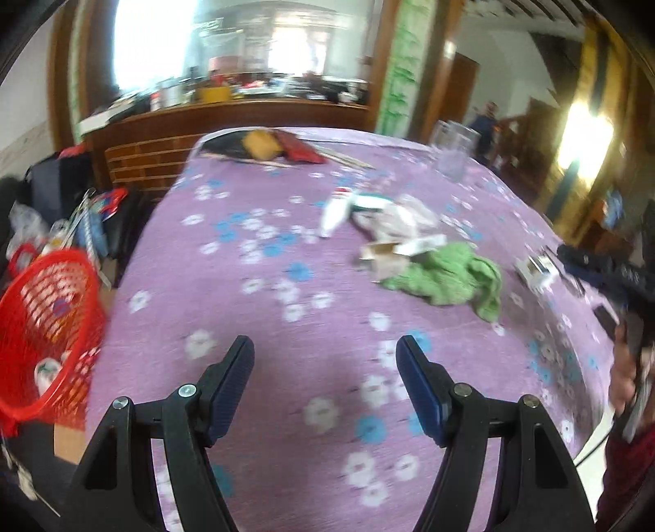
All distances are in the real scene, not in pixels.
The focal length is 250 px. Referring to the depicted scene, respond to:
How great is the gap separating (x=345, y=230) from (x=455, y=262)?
14.5 centimetres

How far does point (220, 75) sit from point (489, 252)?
1.029m

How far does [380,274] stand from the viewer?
247mm

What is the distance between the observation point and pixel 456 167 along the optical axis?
53.5 centimetres

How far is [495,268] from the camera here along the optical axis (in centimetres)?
22.7

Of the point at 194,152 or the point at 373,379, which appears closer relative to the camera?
the point at 373,379

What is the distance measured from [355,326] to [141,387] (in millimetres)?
191

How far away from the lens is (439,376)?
8.0 centimetres

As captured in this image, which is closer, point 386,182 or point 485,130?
point 386,182

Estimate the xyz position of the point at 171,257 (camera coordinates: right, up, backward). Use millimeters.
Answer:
(-172, 18, -243)

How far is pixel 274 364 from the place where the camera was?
182mm

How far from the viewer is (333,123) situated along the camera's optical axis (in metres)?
0.771

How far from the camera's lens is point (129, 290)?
20.0 centimetres

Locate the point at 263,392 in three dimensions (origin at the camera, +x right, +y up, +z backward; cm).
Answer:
(-4.5, -8.7, -16.5)

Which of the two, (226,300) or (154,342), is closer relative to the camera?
(154,342)

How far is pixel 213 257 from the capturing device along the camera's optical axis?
254 mm

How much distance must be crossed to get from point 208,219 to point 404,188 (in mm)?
351
